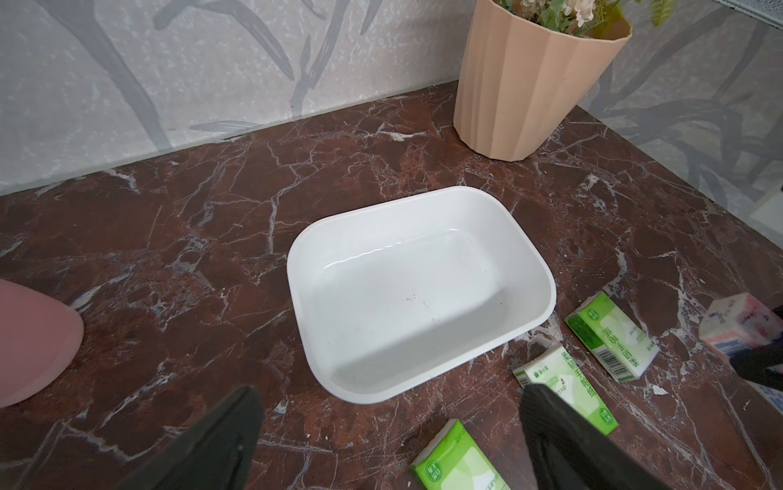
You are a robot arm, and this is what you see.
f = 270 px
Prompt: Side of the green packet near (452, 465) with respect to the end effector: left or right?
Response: Right.

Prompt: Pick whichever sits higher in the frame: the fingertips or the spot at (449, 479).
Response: The fingertips.

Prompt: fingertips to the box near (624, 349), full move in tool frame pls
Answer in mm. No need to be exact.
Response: Right: 241 mm, down: 131 mm and forward: 143 mm.

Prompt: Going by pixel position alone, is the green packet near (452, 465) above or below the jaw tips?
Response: Below.

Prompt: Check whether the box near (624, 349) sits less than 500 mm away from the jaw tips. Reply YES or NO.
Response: YES.

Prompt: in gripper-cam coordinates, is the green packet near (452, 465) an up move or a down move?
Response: Down.

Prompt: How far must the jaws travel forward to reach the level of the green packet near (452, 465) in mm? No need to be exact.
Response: 55 mm.

